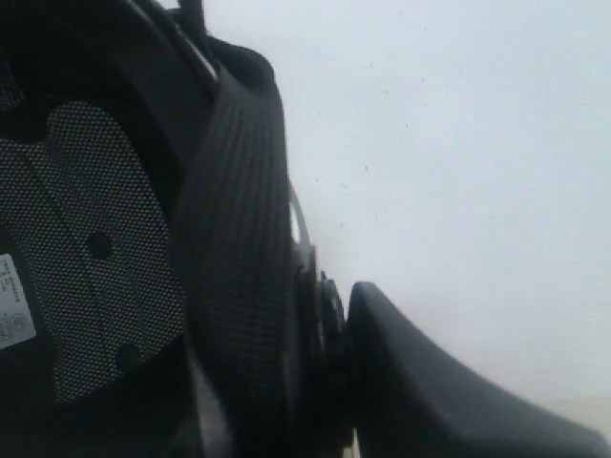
**Question:** checking depth order, the surface at (284, 34) or the surface at (402, 198) nearer the camera? Tell me briefly.
**Answer:** Should be the surface at (284, 34).

**Question:** checking depth order, the surface at (604, 176) or the surface at (325, 48) nearer the camera? Tell me briefly.
**Answer:** Should be the surface at (325, 48).

**Question:** From this vantage point, how far off is the surface at (491, 98) (inches)? Answer in a sentence.
**Answer:** Its depth is about 20.8 inches.

